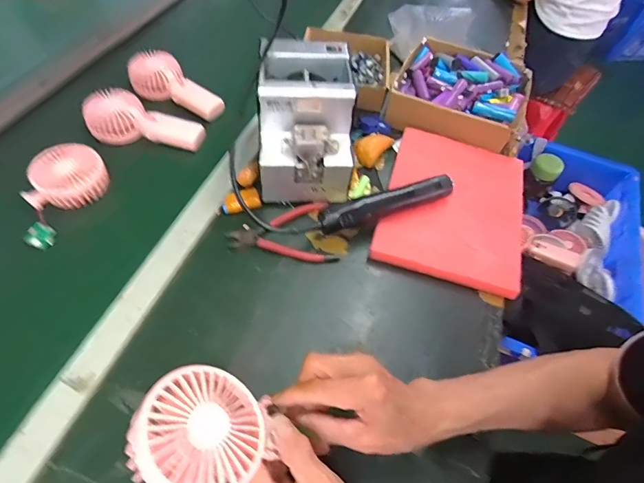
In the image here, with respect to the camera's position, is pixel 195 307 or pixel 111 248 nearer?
pixel 195 307

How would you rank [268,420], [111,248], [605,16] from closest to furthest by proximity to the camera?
[268,420] → [111,248] → [605,16]

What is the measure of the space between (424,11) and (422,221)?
1.364 ft

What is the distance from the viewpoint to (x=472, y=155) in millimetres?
607

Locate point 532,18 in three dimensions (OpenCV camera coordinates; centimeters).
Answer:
(53.7, -56.8, 99.0)

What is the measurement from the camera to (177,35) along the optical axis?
0.876m

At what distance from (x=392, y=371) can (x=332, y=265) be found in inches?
5.93

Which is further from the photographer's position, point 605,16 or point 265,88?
point 605,16

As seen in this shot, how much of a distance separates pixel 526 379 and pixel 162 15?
95.8 centimetres

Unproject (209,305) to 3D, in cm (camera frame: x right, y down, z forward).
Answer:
(-13.1, 7.4, 45.3)

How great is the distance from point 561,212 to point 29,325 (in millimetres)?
1124

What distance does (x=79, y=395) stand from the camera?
1.301 ft

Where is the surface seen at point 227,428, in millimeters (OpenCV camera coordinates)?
(-66, 131, 272)

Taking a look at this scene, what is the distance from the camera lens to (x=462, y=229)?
0.537 metres

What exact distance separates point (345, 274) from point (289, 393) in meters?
0.210

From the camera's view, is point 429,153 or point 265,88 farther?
point 429,153

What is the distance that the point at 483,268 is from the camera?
0.500 m

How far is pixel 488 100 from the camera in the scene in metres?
0.638

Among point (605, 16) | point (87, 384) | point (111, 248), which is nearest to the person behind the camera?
point (87, 384)

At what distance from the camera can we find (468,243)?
52.3cm

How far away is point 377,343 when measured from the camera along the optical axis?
45.4cm

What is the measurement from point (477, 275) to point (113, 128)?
0.574 meters

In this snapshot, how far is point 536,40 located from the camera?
1.058 metres
